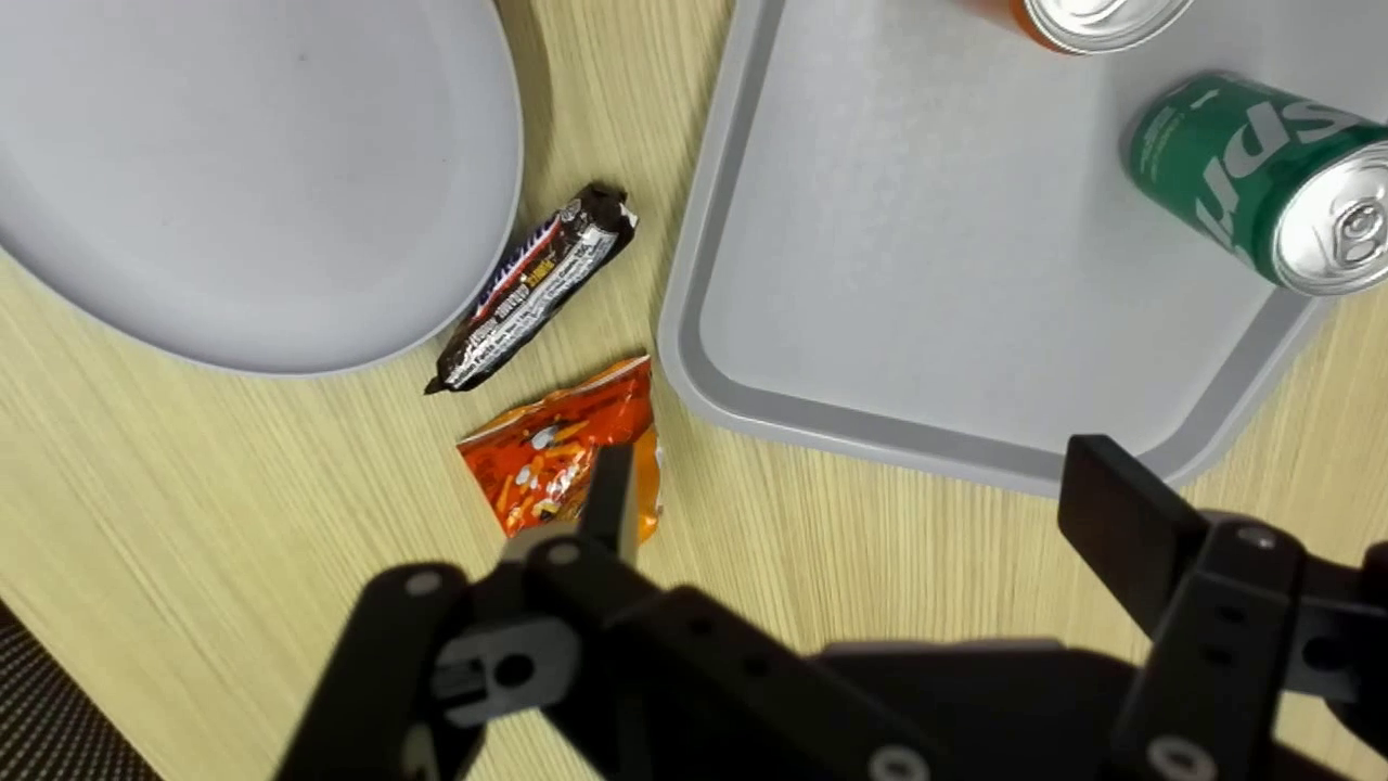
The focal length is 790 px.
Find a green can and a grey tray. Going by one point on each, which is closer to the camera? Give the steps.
Green can: at (1260, 164), depth ≈ 26.8 cm
Grey tray: at (941, 302), depth ≈ 38.9 cm
Compare the depths: 26.8 < 38.9
Closer: green can
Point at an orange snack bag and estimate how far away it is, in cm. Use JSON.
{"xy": [532, 451], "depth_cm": 40.4}
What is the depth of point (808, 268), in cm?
38.1
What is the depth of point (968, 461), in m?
0.42
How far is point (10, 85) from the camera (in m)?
0.34
